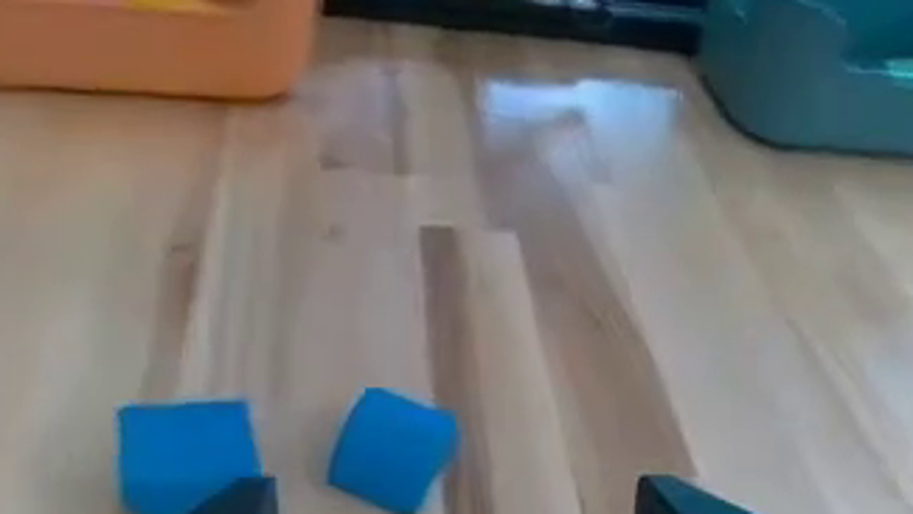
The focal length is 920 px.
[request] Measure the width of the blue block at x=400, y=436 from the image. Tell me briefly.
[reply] Width-wise, the blue block at x=400, y=436 comes in at 3.2 cm.
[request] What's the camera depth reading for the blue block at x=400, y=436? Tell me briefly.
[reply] The distance between the lens and the blue block at x=400, y=436 is 28.0 cm.
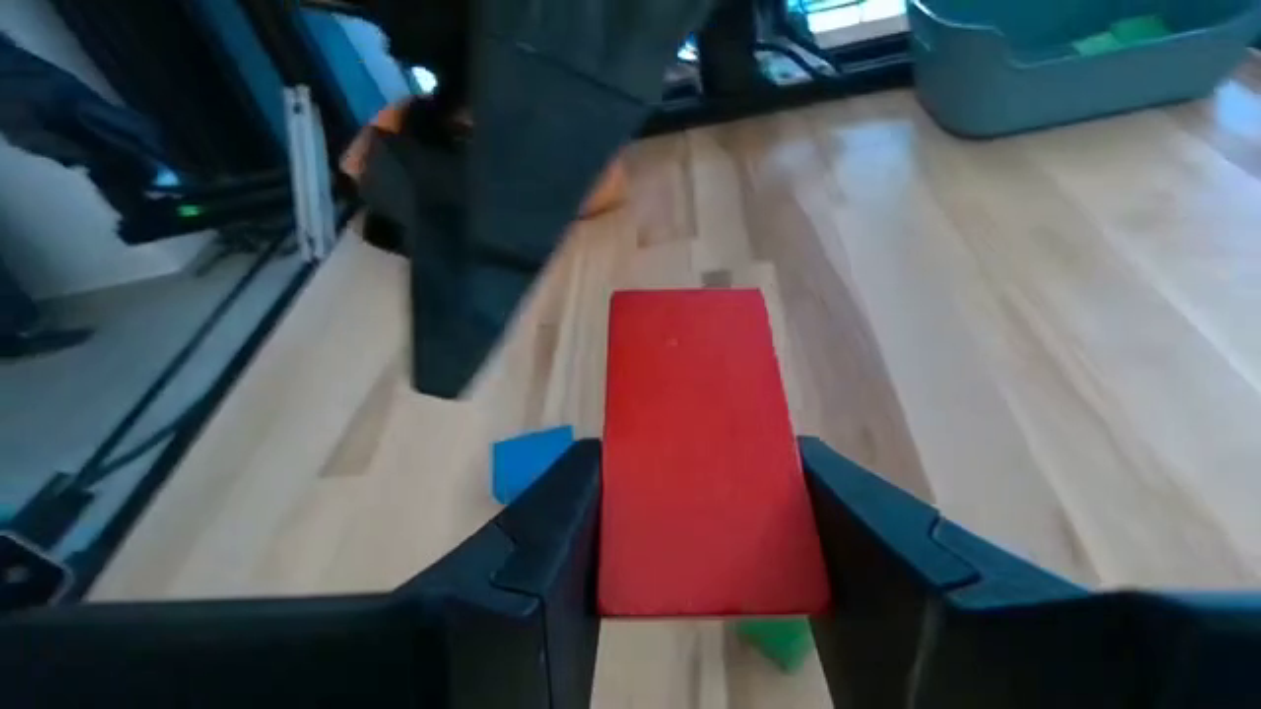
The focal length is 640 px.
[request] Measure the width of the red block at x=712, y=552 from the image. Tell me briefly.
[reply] Width-wise, the red block at x=712, y=552 comes in at 2.9 cm.
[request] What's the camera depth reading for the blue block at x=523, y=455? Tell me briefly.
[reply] The distance between the lens and the blue block at x=523, y=455 is 29.0 cm.
